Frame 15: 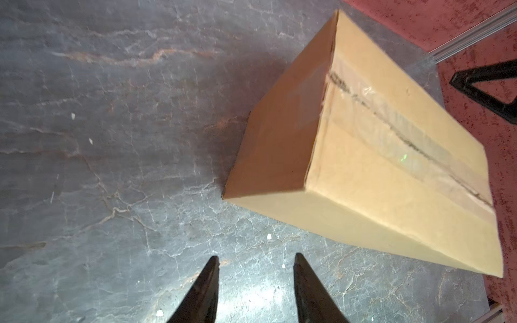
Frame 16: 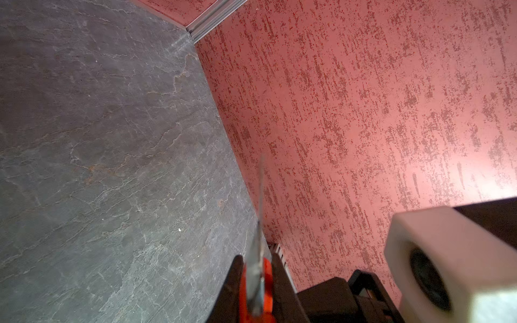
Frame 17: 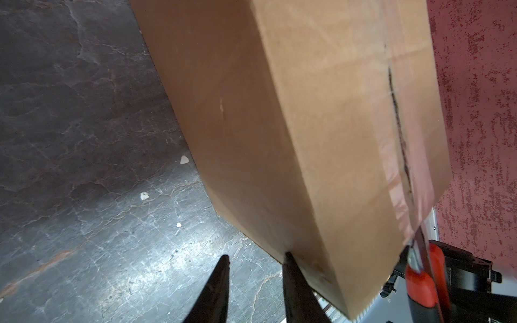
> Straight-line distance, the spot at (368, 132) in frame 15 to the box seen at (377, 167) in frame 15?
Roughly 22 millimetres.
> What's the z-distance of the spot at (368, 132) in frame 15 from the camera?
Approximately 119 millimetres.
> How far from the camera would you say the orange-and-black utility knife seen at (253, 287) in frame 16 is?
Estimated at 69 millimetres.
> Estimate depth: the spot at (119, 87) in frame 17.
Looks like 167 millimetres.
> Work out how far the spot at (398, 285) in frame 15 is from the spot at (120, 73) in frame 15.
About 550 millimetres apart.
